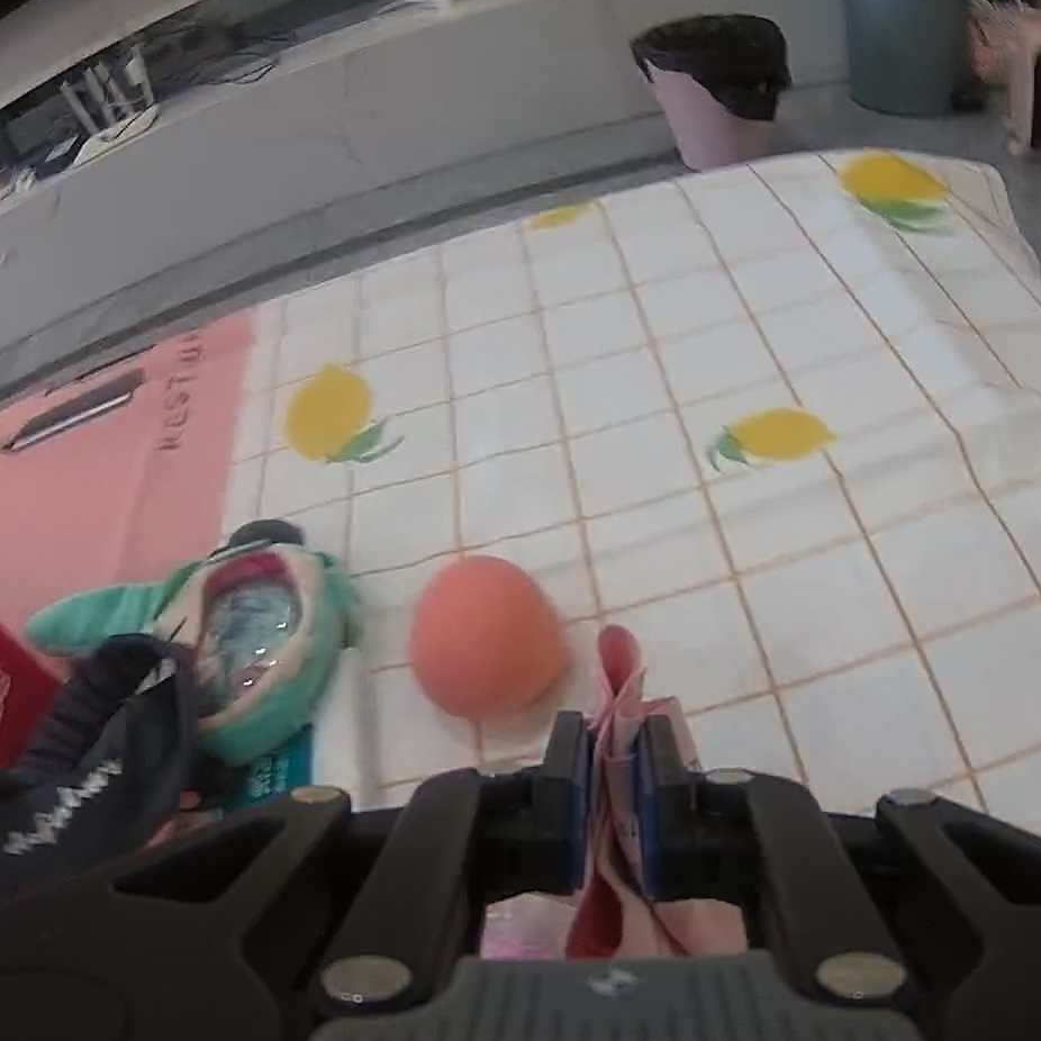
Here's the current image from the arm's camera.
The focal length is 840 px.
farther object (the peach ball | the lemon-print sheet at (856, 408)) = lemon-print sheet
gripper opening for the peach ball (mm) = 46
closer: the teal plush or the pink board = teal plush
